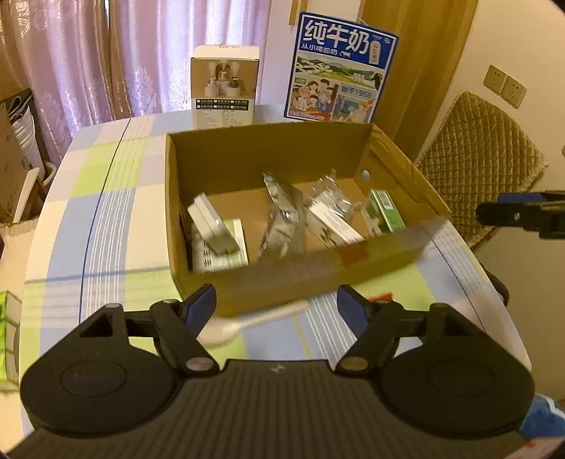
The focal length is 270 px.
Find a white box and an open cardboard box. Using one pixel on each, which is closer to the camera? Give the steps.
White box: pixel (211, 226), depth ≈ 28.6 cm
Open cardboard box: pixel (226, 159), depth ≈ 37.7 cm
Depths: 28.6 < 37.7
Closer to the camera: white box
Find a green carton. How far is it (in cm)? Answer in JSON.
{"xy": [386, 209], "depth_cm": 38.1}
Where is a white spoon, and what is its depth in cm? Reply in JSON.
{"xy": [247, 323], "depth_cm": 30.2}
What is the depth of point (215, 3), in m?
0.937
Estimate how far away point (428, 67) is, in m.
0.692
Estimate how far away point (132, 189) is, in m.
0.417
